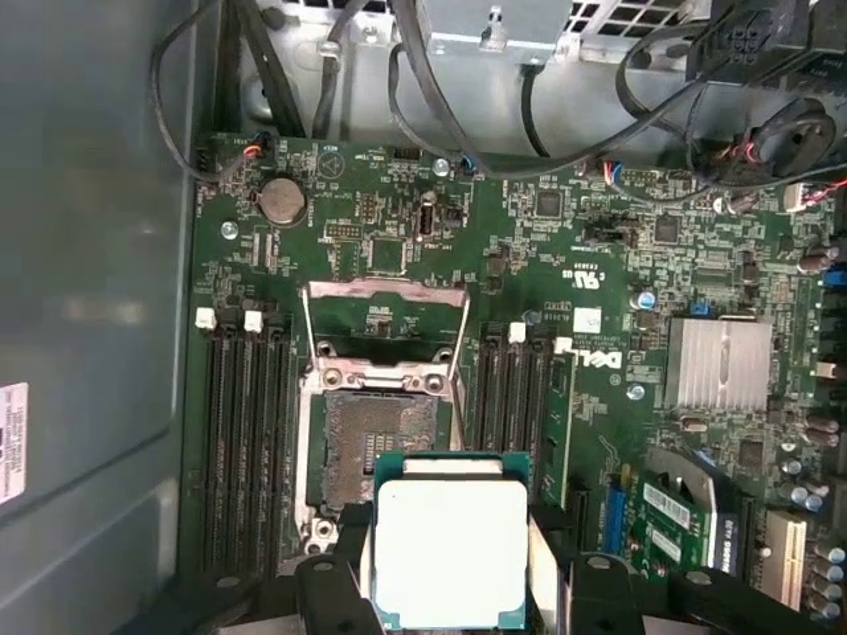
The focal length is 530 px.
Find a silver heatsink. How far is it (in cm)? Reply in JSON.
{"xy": [719, 357], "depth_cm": 24.5}
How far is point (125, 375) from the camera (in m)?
0.193
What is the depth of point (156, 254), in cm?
21.2
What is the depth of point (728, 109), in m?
0.263
